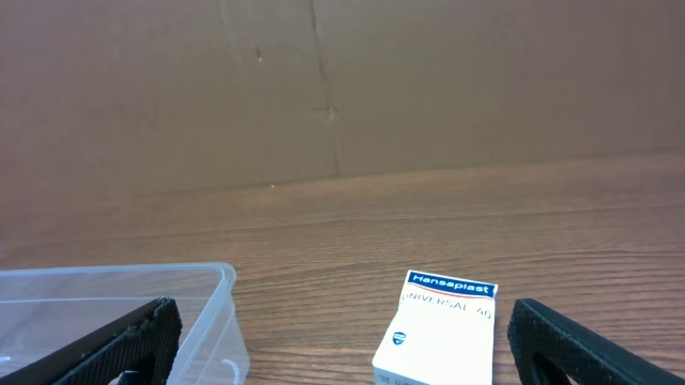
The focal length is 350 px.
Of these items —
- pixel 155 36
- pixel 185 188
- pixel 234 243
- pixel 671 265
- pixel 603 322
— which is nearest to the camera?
pixel 603 322

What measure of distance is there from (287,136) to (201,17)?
0.230 m

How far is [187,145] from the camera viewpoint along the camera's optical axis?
0.652 metres

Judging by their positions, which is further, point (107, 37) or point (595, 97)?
point (107, 37)

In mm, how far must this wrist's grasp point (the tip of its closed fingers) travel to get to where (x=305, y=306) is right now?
279

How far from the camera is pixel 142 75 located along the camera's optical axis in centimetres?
60.2

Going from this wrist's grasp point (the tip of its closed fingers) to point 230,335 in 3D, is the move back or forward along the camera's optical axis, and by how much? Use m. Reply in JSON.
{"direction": "forward", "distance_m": 0.173}

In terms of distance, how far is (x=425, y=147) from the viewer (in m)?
0.598

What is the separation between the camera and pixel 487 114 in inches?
22.12

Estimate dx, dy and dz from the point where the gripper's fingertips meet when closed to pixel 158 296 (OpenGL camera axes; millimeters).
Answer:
(-157, -57, -205)

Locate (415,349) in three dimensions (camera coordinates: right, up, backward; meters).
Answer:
(0.055, -0.114, -0.248)

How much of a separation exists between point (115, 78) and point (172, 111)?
113mm

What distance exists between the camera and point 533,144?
1.880ft

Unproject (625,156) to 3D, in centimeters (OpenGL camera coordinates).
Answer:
(46.0, 5.5, -55.2)

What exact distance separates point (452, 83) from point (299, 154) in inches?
11.21

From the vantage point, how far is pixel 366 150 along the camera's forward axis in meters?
0.614

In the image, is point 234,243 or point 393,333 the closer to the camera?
point 393,333

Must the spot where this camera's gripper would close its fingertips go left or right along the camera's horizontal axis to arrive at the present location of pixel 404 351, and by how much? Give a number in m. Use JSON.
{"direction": "right", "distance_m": 0.047}

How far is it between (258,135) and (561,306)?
20.13 inches

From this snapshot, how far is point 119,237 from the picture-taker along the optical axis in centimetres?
55.7

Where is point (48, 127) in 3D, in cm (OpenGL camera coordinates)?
(-56.7, 12.4, -67.0)

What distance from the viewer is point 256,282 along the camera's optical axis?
1.325ft

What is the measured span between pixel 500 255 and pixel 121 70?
0.665 meters

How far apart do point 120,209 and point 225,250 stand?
33.3 cm

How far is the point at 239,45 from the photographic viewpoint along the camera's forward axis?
561mm

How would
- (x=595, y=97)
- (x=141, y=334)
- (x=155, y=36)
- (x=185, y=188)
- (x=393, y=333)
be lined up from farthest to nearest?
(x=185, y=188), (x=155, y=36), (x=595, y=97), (x=393, y=333), (x=141, y=334)
